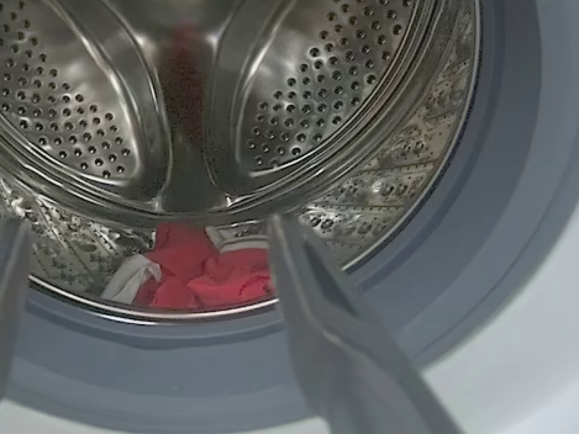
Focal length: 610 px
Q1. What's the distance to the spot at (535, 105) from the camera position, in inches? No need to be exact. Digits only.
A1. 10

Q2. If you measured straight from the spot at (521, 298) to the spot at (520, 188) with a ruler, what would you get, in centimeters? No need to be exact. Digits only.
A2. 6

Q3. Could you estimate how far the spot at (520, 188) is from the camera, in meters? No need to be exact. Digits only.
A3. 0.28

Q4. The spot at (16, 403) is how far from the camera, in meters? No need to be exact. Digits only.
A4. 0.31

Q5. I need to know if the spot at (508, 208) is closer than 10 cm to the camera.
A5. no

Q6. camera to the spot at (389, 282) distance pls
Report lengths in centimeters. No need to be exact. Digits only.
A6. 35

